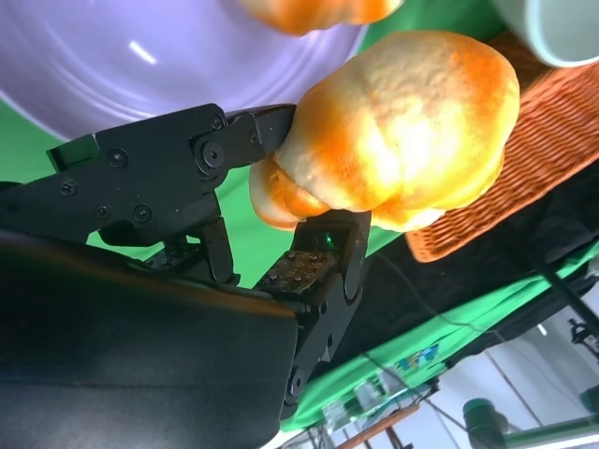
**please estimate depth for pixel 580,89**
38.2cm

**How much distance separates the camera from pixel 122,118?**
20.8cm

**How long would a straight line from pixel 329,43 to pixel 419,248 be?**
20.6cm

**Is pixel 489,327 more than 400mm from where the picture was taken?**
yep

